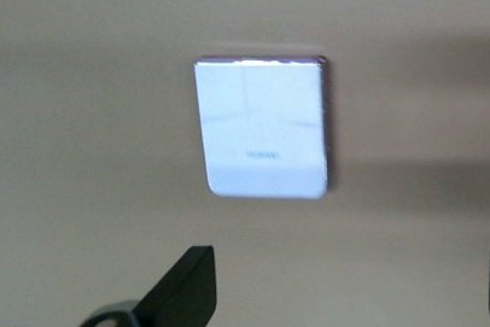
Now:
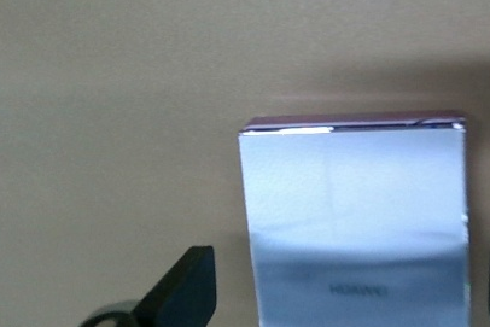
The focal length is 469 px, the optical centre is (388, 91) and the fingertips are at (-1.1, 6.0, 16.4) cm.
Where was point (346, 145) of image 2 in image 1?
[254, 74]
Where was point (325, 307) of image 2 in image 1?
[244, 163]
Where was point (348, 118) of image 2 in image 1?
[263, 58]
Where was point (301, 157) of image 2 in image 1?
[230, 79]
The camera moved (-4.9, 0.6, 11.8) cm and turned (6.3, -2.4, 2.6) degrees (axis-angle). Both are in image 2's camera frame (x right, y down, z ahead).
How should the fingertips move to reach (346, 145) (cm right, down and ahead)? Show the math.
Match in image 1: (254, 74)
Lens distortion: small
With the camera's turn undone = (254, 74) rotated by (-6.3, 2.4, -2.6) degrees = (275, 131)
Shift in x = 275 - 346 = -71 px
Pixels from centre = 275 - 388 = -113 px
Depth = (focal length * move right - pixels from centre * move ahead) / shift = (469 * (-4.9) - (-113) * 11.8) / (-71) = (-2298.1 - (-1333.4)) / (-71) = -964.7 / (-71) = 13.6 cm
Right of the camera = (x - centre x) * depth / focal length = (346 - 388) * 13.6 / 469 = -1.2 cm
Down from the camera = (y - centre y) * depth / focal length = (145 - 91) * 13.6 / 469 = 1.6 cm
From the fingertips = (right, down, depth) - fingertips = (-1.2, 1.6, 13.6) - (-1.1, 6.0, 16.4) = (-0.1, -4.4, -2.8) cm
Between the fingers? no
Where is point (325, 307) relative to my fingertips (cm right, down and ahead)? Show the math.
Match in image 1: (244, 163)
Lens distortion: small
With the camera's turn undone = (244, 163) rotated by (-6.3, 2.4, -2.6) degrees = (267, 222)
Shift in y = 222 - 307 = -85 px
Pixels from centre = 222 - 91 = 131 px
Depth = (focal length * move down - pixels from centre * move ahead) / shift = (469 * 0.6 - 131 * 11.8) / (-85) = (281.4 - 1545.8) / (-85) = -1264.4 / (-85) = 14.9 cm
Right of the camera = (x - centre x) * depth / focal length = (325 - 388) * 14.9 / 469 = -2.0 cm
Down from the camera = (y - centre y) * depth / focal length = (307 - 91) * 14.9 / 469 = 6.9 cm
From the fingertips = (right, down, depth) - fingertips = (-2.0, 6.9, 14.9) - (-1.1, 6.0, 16.4) = (-0.9, 0.9, -1.5) cm
Between the fingers? yes
